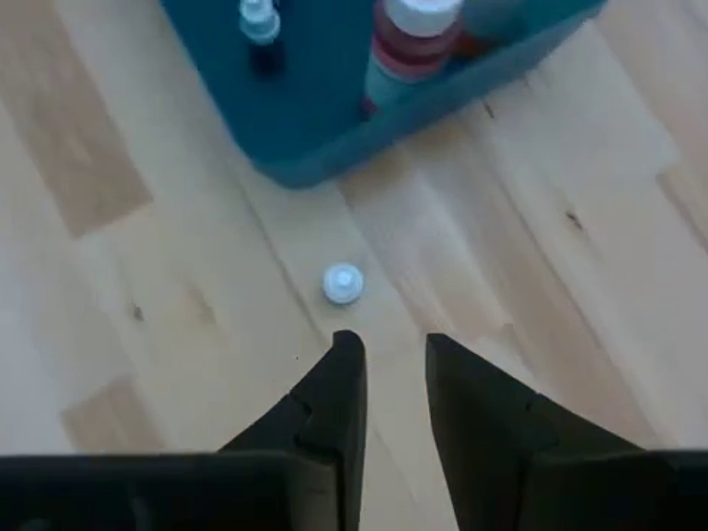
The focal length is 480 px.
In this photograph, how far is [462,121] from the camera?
261 mm

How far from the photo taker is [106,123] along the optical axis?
0.834 feet

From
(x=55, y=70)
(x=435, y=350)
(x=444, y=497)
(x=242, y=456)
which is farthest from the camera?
(x=55, y=70)

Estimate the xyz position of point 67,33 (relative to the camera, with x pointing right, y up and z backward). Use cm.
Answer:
(-15.8, 12.8, -26.0)

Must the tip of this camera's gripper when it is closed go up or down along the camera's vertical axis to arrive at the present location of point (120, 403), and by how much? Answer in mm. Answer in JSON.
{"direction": "down", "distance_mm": 50}

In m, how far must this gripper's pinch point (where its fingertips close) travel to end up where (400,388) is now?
0.140

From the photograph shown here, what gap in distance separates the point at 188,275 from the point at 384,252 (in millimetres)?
102

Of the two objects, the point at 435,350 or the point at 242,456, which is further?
the point at 435,350

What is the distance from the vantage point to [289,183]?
21.9 centimetres

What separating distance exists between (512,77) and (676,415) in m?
0.193

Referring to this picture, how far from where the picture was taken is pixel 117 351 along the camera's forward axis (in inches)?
9.41

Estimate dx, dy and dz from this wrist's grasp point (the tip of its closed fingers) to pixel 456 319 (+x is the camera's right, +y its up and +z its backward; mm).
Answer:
(43, -9, -138)

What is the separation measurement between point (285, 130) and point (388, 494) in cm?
19.5

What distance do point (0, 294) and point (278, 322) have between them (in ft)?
0.469

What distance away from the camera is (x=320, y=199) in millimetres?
252

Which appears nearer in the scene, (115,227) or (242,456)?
(242,456)

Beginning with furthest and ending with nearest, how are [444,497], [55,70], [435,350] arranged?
[55,70] > [444,497] > [435,350]

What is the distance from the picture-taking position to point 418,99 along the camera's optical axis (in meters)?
0.195

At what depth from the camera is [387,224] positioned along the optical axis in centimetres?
25.2

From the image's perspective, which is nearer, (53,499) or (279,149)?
(53,499)

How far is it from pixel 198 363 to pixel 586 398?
0.652ft

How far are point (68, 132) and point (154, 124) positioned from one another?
4.6 cm

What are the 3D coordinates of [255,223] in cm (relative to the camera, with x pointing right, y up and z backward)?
(-5.1, 2.2, -25.0)

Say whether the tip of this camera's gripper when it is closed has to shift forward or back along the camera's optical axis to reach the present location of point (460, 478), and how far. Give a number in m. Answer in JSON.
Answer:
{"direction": "back", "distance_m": 0.027}

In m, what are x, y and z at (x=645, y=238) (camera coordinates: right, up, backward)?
(0.157, 0.015, -0.256)

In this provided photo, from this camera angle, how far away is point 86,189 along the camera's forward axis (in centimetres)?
24.9

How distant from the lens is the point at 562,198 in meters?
0.257
